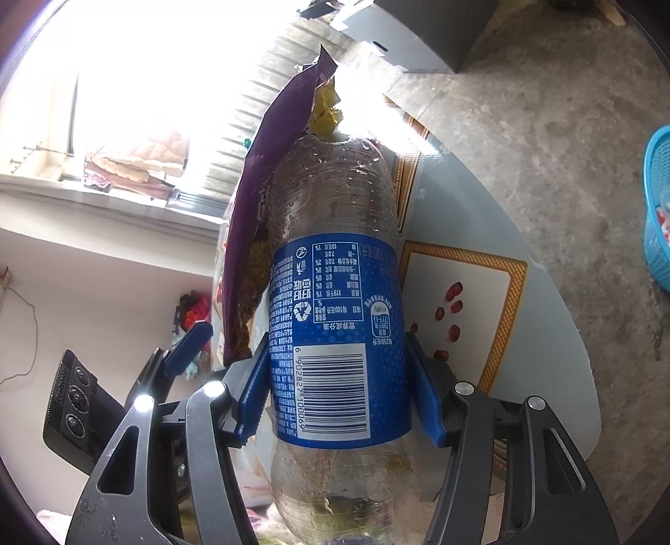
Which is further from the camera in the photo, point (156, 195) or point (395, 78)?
point (156, 195)

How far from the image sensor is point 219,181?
2279 mm

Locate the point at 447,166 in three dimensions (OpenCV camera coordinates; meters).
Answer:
(0.055, -0.059, 0.121)

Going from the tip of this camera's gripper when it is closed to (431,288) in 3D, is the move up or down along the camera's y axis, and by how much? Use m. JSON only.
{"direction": "up", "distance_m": 0.031}

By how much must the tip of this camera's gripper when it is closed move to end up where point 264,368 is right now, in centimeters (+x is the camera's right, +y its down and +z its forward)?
(-3.2, 0.0, -3.5)

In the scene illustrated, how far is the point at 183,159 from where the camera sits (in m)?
1.560

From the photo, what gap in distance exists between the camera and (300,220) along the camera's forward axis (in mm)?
102

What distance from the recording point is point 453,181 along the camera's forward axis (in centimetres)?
11.7

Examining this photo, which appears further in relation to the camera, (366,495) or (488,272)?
(366,495)

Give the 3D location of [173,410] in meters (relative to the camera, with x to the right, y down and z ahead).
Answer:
(-0.057, 0.045, 0.064)

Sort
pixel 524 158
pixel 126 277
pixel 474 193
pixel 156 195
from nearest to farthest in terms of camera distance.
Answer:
pixel 474 193 < pixel 524 158 < pixel 126 277 < pixel 156 195

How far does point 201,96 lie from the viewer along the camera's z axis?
1525mm

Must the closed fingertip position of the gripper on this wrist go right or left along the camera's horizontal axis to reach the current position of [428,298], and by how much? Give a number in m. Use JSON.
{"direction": "right", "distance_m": 0.039}

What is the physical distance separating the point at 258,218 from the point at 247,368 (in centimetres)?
6.4

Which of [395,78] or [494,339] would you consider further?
[395,78]

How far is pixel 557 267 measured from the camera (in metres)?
0.389

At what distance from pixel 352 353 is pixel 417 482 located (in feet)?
0.277

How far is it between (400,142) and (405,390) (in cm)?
14.7

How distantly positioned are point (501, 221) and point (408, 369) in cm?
7.4

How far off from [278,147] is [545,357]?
0.135 m

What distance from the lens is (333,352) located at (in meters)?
0.083

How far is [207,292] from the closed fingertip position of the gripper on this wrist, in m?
1.478

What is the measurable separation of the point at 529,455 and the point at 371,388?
0.189 ft

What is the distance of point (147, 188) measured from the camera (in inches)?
57.33

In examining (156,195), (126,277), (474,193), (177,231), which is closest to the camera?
(474,193)

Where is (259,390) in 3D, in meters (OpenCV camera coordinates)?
(-0.031, 0.042, 0.086)

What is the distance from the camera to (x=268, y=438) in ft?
0.765
